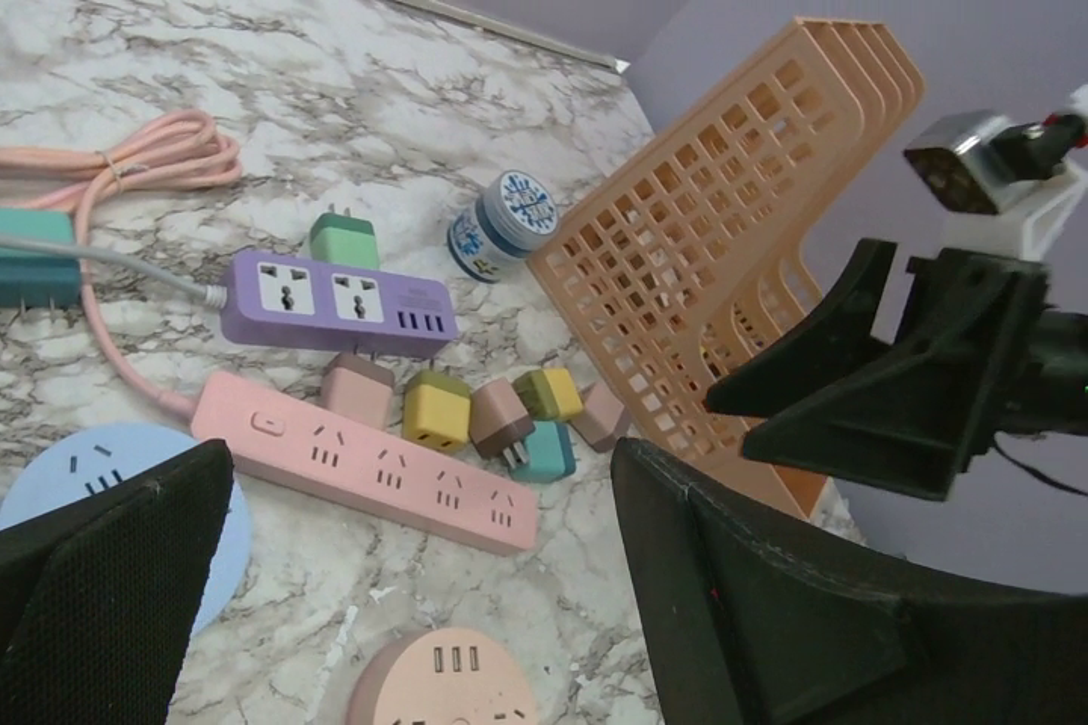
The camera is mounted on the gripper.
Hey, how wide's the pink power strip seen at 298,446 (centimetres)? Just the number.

4.7

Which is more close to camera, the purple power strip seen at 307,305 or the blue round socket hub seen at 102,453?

blue round socket hub

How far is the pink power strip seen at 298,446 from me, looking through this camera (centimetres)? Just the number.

36.3

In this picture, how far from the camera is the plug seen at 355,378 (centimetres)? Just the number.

40.6

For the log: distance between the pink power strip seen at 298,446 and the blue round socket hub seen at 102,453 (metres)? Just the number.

0.098

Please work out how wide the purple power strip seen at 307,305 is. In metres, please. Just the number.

0.055

